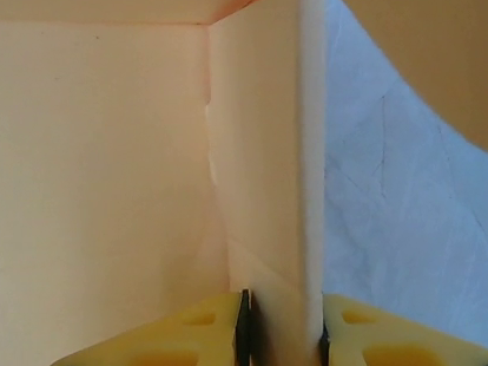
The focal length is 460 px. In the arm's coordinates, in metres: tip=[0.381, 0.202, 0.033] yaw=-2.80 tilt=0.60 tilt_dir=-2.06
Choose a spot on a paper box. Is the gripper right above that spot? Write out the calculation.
Paper box: at (77, 190)
Where the gripper would land: (240, 286)
Gap right in the image ~ -0.035 m
Gap up in the image ~ 0.026 m
Image right, in the arm's axes = (cos(yaw), sin(yaw)) = (cos(-2.80), sin(-2.80)) = (-0.942, -0.335)
Image up, in the arm's axes = (-sin(yaw), cos(yaw)) = (0.335, -0.942)
Move = gap right * image right + gap up * image up = -0.035 * (-0.942, -0.335) + 0.026 * (0.335, -0.942) = (0.042, -0.013) m
Target = tip + move = (0.381, 0.202) + (0.042, -0.013) = (0.423, 0.189) m
Length of the move = sqrt(0.042**2 + (-0.013)**2) = 0.044 m
Lined up (within 0.02 m)? 0.044 >= 0.02, so no
